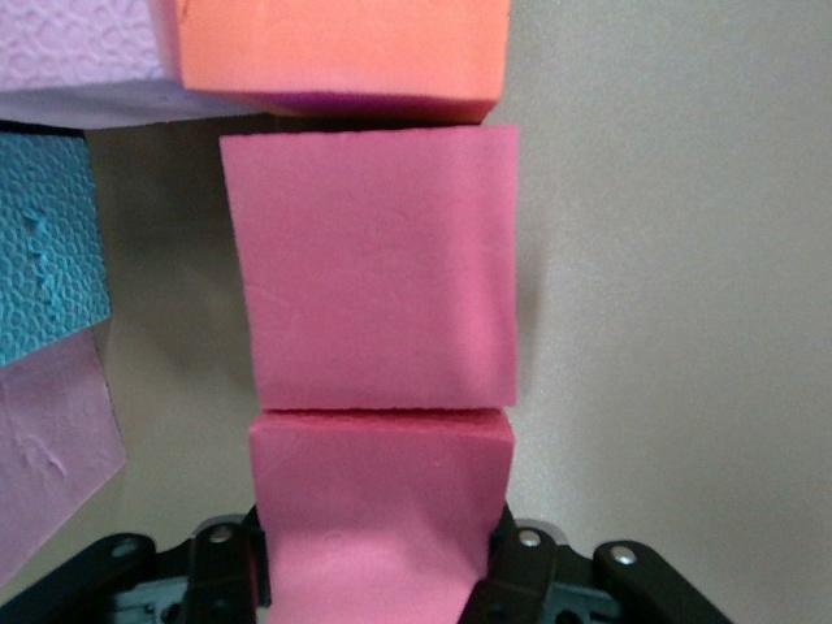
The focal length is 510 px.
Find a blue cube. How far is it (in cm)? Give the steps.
Position in the image: (47, 247)
Opposite edges: (54, 131), (54, 341)
Size in the image = 341 - 131 = 210 px
True size ≈ 6.1 cm
Depth = focal length × true size / size in the image = 510 × 6.1 / 210 = 14.8 cm
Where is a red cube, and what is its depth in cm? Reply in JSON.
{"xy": [378, 520], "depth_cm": 11.7}
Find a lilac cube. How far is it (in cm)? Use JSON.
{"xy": [78, 47], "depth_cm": 9.2}
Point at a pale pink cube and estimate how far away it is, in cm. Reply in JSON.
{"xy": [52, 456], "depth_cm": 15.8}
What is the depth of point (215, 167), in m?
0.16
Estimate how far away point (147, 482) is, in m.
0.19
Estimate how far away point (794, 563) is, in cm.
18.6
